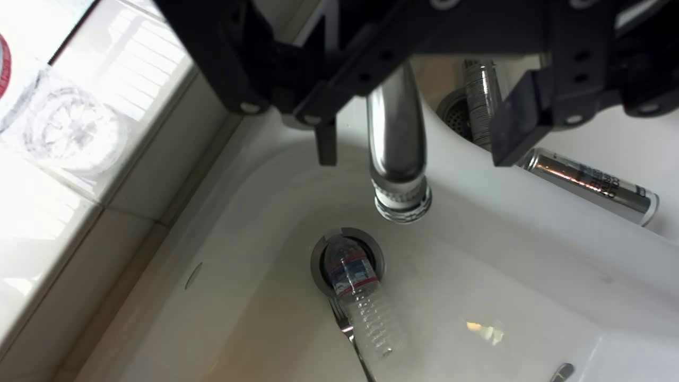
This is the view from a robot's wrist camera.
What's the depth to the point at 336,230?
roughly 15.9 inches

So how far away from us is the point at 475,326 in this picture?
roughly 15.2 inches

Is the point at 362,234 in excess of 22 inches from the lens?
no

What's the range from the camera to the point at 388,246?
roughly 15.9 inches

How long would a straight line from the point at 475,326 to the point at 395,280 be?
roughly 3.5 inches

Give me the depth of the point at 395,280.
roughly 15.7 inches

